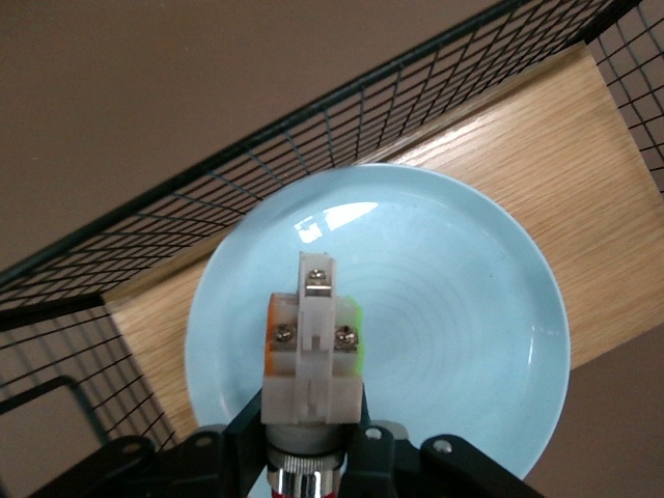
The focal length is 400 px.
### What is the true 3D distance from the spot at pixel (200, 50) to the spot at pixel (528, 59)? Measure in mm.
292

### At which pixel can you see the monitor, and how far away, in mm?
No monitor in this image

### Is a light blue plate in the frame? Reply YES or NO.
YES

